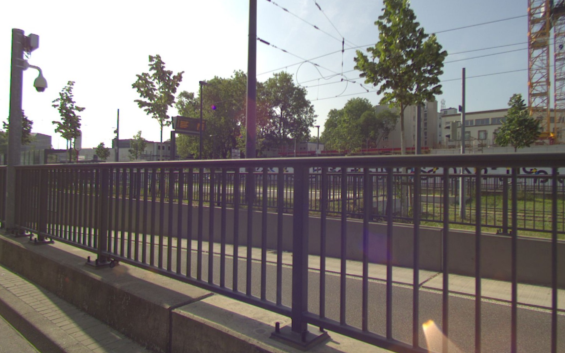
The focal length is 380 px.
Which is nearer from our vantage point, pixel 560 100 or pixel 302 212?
pixel 302 212

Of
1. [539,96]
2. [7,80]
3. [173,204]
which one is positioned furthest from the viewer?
[539,96]

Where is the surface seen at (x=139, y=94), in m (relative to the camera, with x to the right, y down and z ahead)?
(-6.04, -3.34, 15.48)

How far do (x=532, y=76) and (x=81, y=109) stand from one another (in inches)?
1636

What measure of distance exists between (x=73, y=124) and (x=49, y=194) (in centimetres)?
1988

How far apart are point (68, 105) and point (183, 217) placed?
14350 millimetres

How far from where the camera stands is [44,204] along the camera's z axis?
15.0 ft

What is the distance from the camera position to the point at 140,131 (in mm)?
46844

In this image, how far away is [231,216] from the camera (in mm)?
10520

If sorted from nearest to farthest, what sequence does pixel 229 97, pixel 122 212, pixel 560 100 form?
pixel 122 212
pixel 229 97
pixel 560 100

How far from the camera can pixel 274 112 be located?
72787 millimetres

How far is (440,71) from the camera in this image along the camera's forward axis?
28.8 ft

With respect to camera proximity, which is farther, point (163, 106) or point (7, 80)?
point (163, 106)

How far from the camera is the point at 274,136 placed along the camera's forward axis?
229 feet

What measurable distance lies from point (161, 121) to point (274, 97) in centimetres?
5484

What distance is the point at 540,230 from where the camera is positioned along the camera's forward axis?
947cm

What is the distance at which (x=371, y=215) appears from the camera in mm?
8047

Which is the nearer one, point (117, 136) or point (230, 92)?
point (117, 136)

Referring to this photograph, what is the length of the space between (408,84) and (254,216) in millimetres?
4889

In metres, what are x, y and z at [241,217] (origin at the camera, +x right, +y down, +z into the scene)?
(-1.13, 1.09, 10.25)

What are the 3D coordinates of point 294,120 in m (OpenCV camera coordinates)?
(2.23, -10.02, 68.86)

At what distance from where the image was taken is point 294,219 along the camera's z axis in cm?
911

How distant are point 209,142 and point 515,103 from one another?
44671 millimetres
